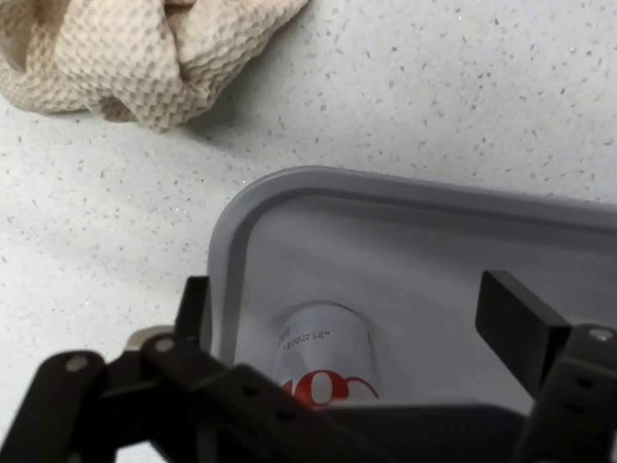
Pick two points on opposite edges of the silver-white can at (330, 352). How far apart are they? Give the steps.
Real size ≈ 5.5 cm
Opposite edges: (275, 360), (373, 346)
Apparent size = √((373 − 275)² + (360 − 346)²) = 99 px
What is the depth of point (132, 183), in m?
0.28
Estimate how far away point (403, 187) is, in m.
0.25
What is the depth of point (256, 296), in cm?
29.7
